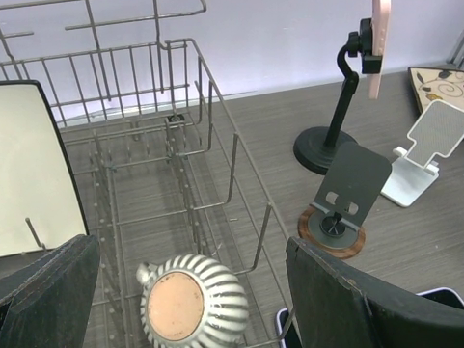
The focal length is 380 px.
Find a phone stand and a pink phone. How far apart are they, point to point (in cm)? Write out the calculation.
Phone stand: at (443, 125), depth: about 54.0 cm
Pink phone: at (380, 16), depth: about 42.1 cm
Difference across the image: about 17.8 cm
Depth difference = 54.0 - 42.1 = 11.9 cm
Total distance = sqrt(difference across the image^2 + depth difference^2) = sqrt(17.8^2 + 11.9^2) = 21.4 cm
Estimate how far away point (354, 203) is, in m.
0.469
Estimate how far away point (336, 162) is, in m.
0.467
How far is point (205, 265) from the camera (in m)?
0.346
